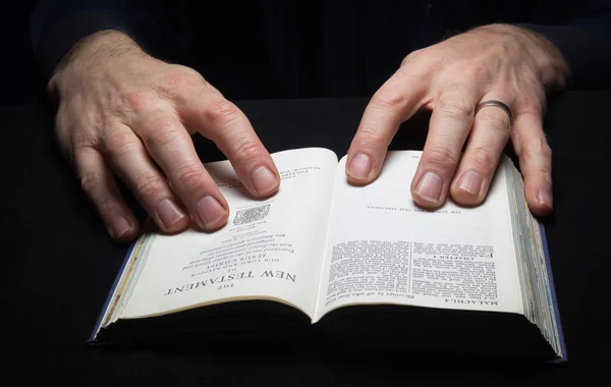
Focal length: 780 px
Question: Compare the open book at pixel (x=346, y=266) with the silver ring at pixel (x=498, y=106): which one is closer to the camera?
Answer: the open book

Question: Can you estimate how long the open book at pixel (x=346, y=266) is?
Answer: 23.0 centimeters

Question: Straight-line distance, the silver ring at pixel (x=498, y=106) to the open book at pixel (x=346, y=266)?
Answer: 16.8 centimeters

